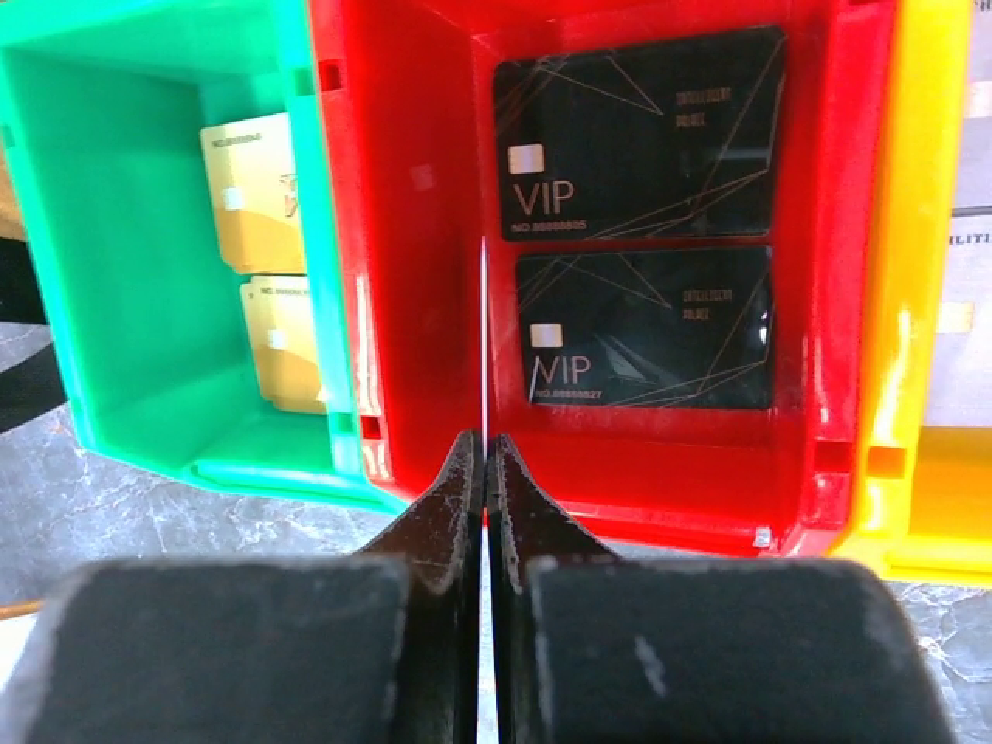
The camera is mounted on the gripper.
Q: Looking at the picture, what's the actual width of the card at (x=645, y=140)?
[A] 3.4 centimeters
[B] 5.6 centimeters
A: [B]
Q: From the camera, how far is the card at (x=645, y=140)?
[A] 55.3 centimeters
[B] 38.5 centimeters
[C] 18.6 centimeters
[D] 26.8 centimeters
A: [C]
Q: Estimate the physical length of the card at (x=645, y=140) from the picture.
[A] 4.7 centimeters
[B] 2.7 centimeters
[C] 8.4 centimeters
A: [C]
